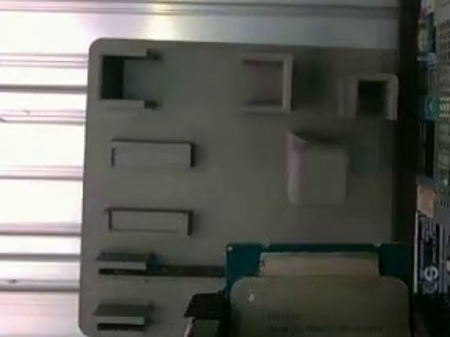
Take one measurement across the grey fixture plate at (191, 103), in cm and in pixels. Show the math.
Physical span ≈ 21.7 cm
Opposite edges: (81, 188), (392, 198)
Span in pixels = √((392 - 81)² + (198 - 188)²) = 311 px
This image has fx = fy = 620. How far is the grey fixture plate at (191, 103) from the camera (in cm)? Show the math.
Distance from the camera = focal length · physical span / span in pixels = 620 · 21.7 / 311 = 43.3 cm
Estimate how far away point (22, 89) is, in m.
0.44
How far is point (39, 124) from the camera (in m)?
0.43
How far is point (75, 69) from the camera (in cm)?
43.7
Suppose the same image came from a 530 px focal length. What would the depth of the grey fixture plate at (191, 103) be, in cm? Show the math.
Distance from the camera = focal length · physical span / span in pixels = 530 · 21.7 / 311 = 37.0 cm
